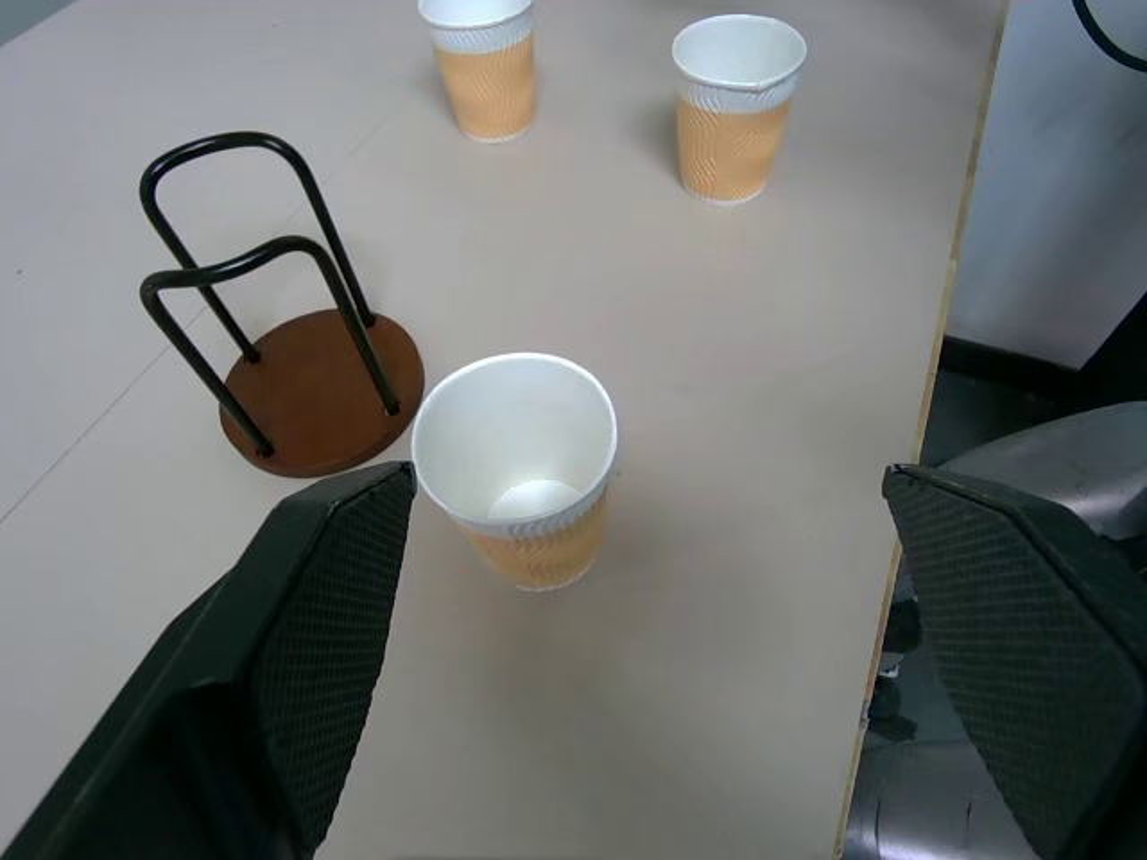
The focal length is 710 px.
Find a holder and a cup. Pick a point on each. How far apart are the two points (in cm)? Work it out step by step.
Holder: pixel (325, 411), depth ~ 35.3 cm
Cup: pixel (739, 61), depth ~ 38.9 cm
Difference in the image plane ~ 29.1 cm
Depth difference = 38.9 - 35.3 = 3.6 cm
Distance = sqrt(difference in the image plane**2 + depth difference**2) = sqrt(29.1**2 + 3.6**2) = 29.3 cm
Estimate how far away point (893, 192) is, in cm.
41.8
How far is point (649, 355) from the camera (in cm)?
36.3
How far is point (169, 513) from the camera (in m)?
0.335
